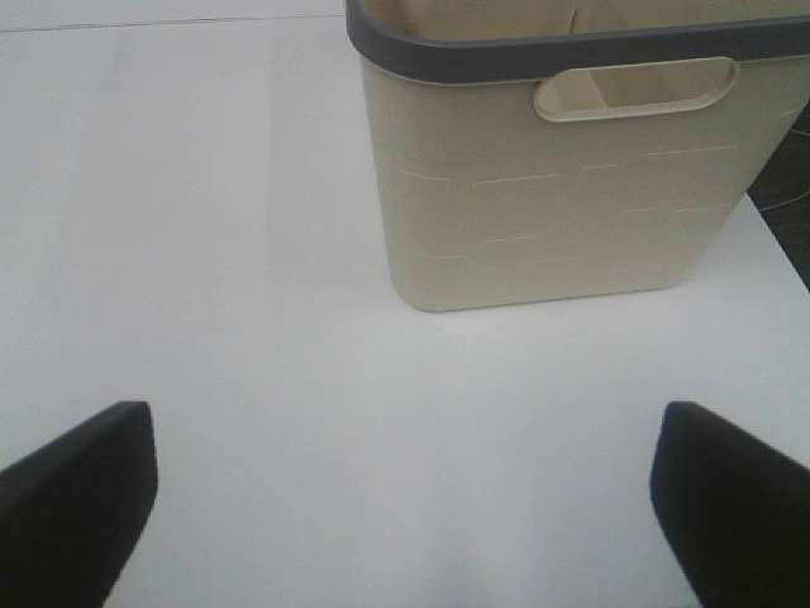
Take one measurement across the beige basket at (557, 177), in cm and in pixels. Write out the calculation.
Physical size ~ 21.5 cm
Opposite edges: (373, 155), (771, 155)
Size in the image = 771 - 373 = 398 px
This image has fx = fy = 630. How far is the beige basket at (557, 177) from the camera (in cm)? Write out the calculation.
Distance from the camera = focal length * physical size / size in the image = 630 * 21.5 / 398 = 34.0 cm
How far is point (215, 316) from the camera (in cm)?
43.1
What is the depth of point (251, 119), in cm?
56.5
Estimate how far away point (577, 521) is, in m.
0.346
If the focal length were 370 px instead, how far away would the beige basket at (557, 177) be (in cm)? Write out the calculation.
Distance from the camera = focal length * physical size / size in the image = 370 * 21.5 / 398 = 20.0 cm
